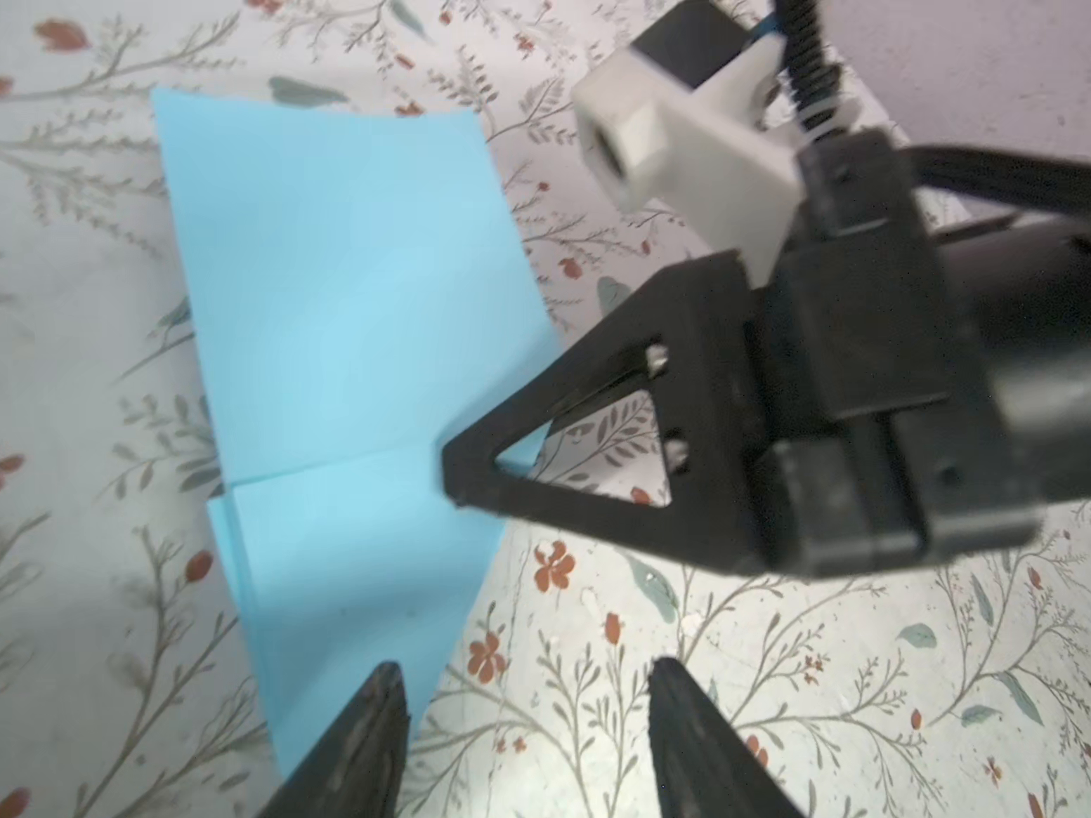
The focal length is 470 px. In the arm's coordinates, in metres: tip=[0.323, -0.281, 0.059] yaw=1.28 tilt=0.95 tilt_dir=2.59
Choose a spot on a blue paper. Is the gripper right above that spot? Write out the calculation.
Blue paper: pixel (365, 300)
Going straight down, the gripper lands at: (464, 679)
Gap right in the image ≈ -0.042 m
Gap up in the image ≈ 0.096 m
Image right, in the arm's axes = (cos(yaw), sin(yaw)) = (cos(1.28), sin(1.28)) = (0.287, 0.958)
Image up, in the arm's axes = (-sin(yaw), cos(yaw)) = (-0.958, 0.287)
Move = gap right · image right + gap up · image up = -0.042 · (0.287, 0.958) + 0.096 · (-0.958, 0.287) = (-0.104, -0.013) m
New position = tip + move = (0.323, -0.281) + (-0.104, -0.013) = (0.219, -0.294) m
Length of the move = √((-0.104)² + (-0.013)²) = 0.105 m
Lined up (within 0.02 m)? 0.105 ≥ 0.02, so no
